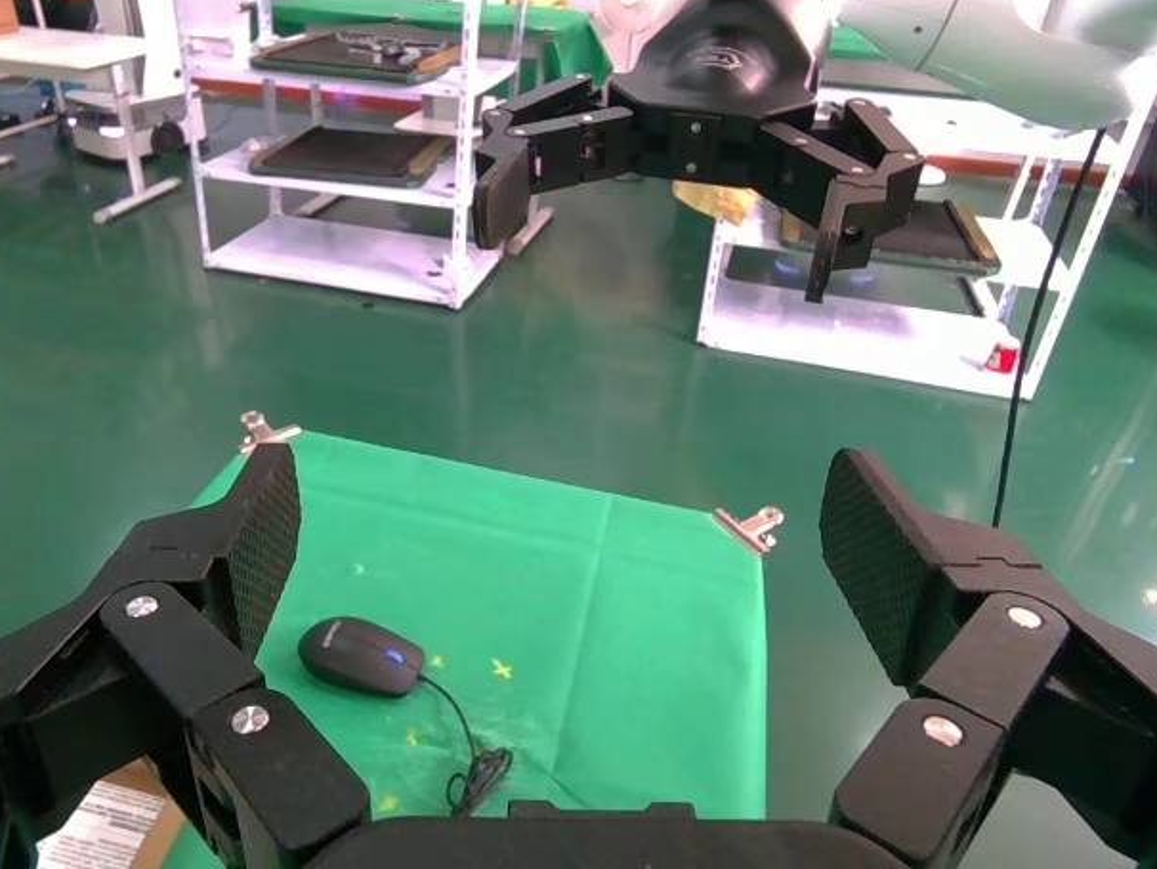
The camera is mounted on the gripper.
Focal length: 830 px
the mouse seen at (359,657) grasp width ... 5.2 cm
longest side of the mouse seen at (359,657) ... 10.1 cm
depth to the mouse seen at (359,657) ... 66.3 cm
